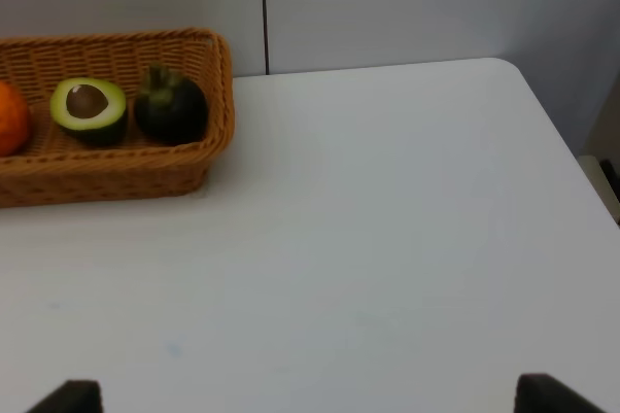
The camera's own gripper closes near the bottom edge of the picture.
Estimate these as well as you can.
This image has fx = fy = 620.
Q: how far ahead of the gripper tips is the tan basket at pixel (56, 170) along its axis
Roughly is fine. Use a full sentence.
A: The gripper's remaining advance to be level with the tan basket at pixel (56, 170) is 14 in.
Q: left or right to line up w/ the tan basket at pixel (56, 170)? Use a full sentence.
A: With the gripper as reference, the tan basket at pixel (56, 170) sits to the left.
